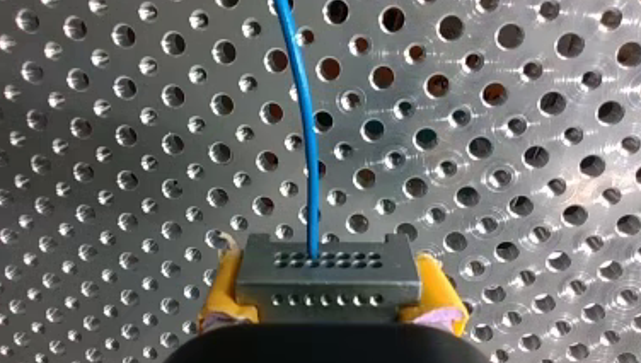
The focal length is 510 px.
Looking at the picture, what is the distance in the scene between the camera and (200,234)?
22.5 centimetres

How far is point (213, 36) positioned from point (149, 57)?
0.092 ft

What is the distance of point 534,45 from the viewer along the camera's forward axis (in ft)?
0.583

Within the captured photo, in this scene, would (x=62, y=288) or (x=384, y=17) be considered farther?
(x=62, y=288)

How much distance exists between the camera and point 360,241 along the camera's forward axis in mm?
213

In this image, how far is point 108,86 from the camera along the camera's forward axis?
0.681ft

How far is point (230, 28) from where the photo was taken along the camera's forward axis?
0.192 metres

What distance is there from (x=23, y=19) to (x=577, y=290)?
24.6 cm

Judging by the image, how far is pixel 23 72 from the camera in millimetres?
212

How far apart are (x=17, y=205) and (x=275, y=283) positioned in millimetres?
178

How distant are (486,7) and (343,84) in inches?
2.19

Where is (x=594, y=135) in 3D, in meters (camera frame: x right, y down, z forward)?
(0.098, -0.016, 0.185)

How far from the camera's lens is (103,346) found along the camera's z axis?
0.257m

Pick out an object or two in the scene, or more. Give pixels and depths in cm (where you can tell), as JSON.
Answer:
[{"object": "grey connector", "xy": [329, 271], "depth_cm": 11.5}, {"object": "blue cable", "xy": [304, 120]}]

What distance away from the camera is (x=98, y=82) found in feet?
0.682

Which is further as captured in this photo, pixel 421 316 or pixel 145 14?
pixel 145 14

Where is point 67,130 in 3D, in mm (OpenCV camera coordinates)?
(-106, -21, 218)
